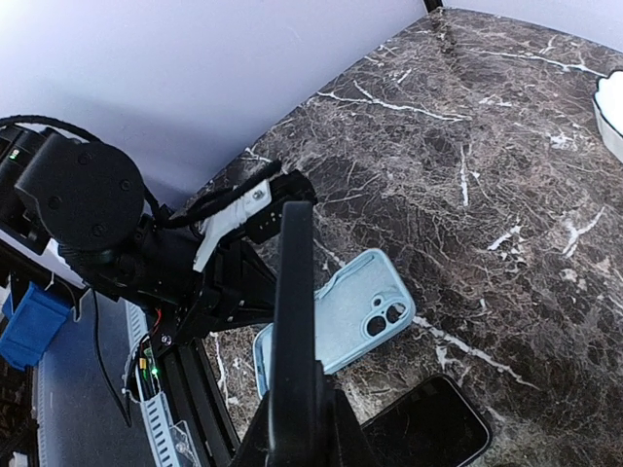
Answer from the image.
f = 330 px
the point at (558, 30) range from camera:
377 mm.
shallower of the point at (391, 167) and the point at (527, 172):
The point at (527, 172).
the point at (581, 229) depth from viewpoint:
227 mm.
